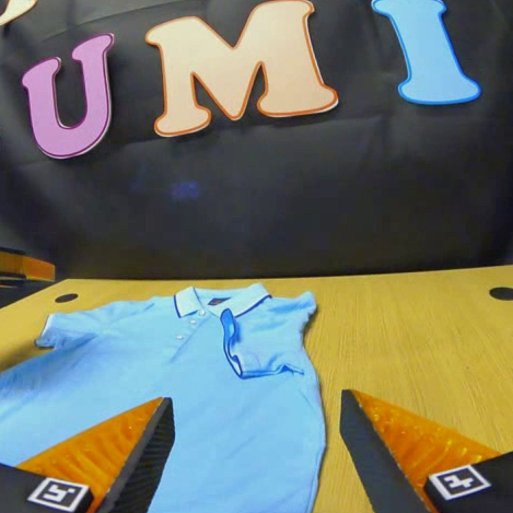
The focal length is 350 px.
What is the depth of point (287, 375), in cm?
35.6
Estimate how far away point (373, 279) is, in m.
0.607
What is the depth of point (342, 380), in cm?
33.6
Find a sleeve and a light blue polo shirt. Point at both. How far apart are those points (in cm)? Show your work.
Sleeve: at (263, 337), depth ≈ 43.4 cm
Light blue polo shirt: at (203, 346), depth ≈ 43.8 cm
Gap across the image ≈ 7.8 cm
Depth gap = 43.8 − 43.4 = 0.4 cm
Distance = √(gap across the image² + depth gap²) = √(7.8² + 0.4²) = 7.8 cm
